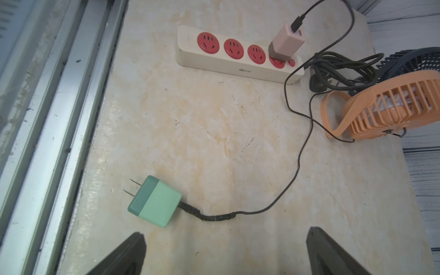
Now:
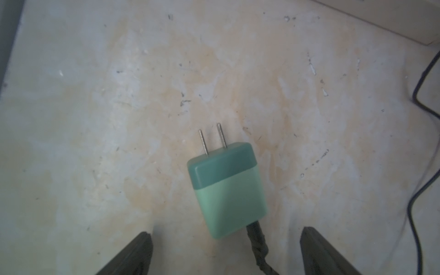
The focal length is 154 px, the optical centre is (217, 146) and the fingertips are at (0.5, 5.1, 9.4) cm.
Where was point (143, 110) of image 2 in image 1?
[158, 129]
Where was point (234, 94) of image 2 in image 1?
[200, 117]
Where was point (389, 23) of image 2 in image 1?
[267, 78]
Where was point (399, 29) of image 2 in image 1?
[273, 80]
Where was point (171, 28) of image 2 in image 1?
[167, 93]
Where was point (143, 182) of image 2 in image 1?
[161, 162]
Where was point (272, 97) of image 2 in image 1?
[219, 116]
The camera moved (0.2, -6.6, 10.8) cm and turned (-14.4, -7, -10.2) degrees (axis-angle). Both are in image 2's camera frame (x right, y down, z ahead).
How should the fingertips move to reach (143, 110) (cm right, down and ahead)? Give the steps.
In image 1: (158, 129)
Lens distortion: small
Without the rotation = (158, 129) rotated by (14.4, 7, 10.2) degrees = (183, 80)
Disparity in x = 183 - 143 = 40 px
Pixels from centre = 183 - 217 = -34 px
Depth = (focal length × move right - pixels from centre × move ahead) / disparity = (154 × 0.2 - (-34) × 10.8) / 40 = (30.8 - (-367.2)) / 40 = 398 / 40 = 9.9 cm
Right of the camera = (x - centre x) × depth / focal length = (143 - 217) × 9.9 / 154 = -4.8 cm
Down from the camera = (y - centre y) × depth / focal length = (110 - 146) × 9.9 / 154 = -2.3 cm
Offset = (right, down, depth) - fingertips = (-4.8, -2.3, 9.9) - (0.5, 5.1, 9.4) = (-5.3, -7.4, 0.5) cm
Is that point where the fingertips would close? no
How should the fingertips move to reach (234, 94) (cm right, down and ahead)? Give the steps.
In image 1: (200, 117)
Lens distortion: small
Without the rotation = (200, 117) rotated by (14.4, 7, 10.2) degrees = (228, 73)
Disparity in y = 73 - 94 = -21 px
Pixels from centre = 73 - 146 = -73 px
Depth = (focal length × move down - pixels from centre × move ahead) / disparity = (154 × (-6.6) - (-73) × 10.8) / (-21) = (-1016.4 - (-788.4)) / (-21) = -228 / (-21) = 10.9 cm
Right of the camera ≈ 1.2 cm
Down from the camera ≈ -3.5 cm
Offset = (right, down, depth) - fingertips = (1.2, -3.5, 10.9) - (0.5, 5.1, 9.4) = (0.7, -8.6, 1.5) cm
Is that point where the fingertips would close? no
